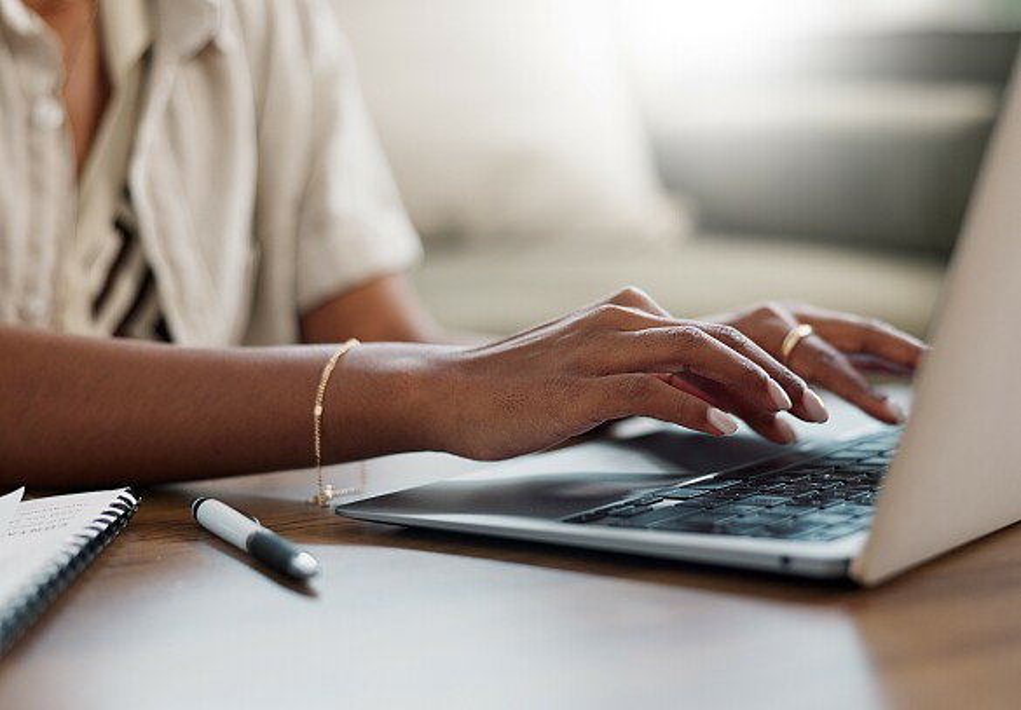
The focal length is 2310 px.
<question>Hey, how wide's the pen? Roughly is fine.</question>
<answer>12 mm</answer>
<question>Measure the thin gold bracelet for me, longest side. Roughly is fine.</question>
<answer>76 mm</answer>
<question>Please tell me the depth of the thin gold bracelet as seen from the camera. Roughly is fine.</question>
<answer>1122 mm</answer>
